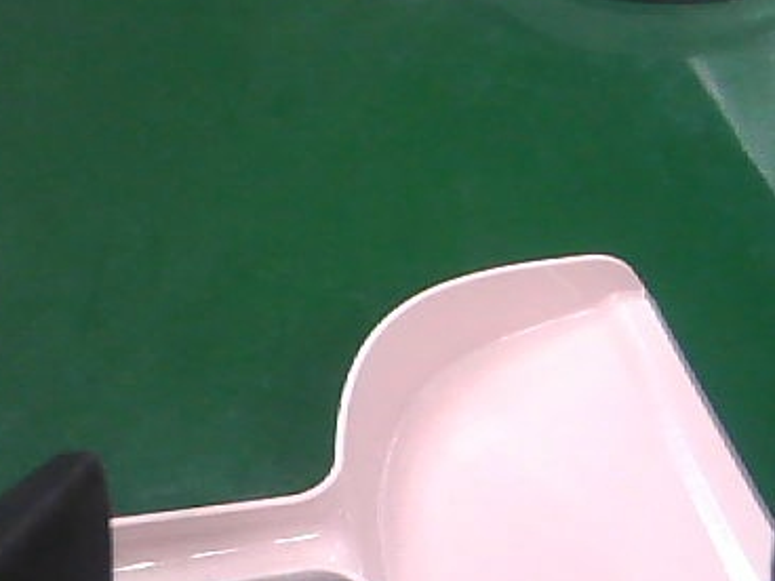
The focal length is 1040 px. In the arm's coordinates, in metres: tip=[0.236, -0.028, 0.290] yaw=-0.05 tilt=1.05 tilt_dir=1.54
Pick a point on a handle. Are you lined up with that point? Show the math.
Handle: pixel (194, 556)
Spot straight below the gripper: below the picture
Gap right in the picture: about -0.079 m
Gap up in the picture: about 0.078 m
Picture right, in the arm's axes = (cos(yaw), sin(yaw)) = (cos(-0.05), sin(-0.05)) = (0.999, -0.050)
Picture up, in the arm's axes = (-sin(yaw), cos(yaw)) = (0.050, 0.999)
Move = gap right * picture right + gap up * picture up = -0.079 * (0.999, -0.050) + 0.078 * (0.050, 0.999) = (-0.075, 0.082) m
New position = tip + move = (0.236, -0.028) + (-0.075, 0.082) = (0.161, 0.054) m
Distance to move = sqrt((-0.075)^2 + 0.082^2) = 0.111 m
Lined up (within 0.02 m)? 0.111 >= 0.02, so no
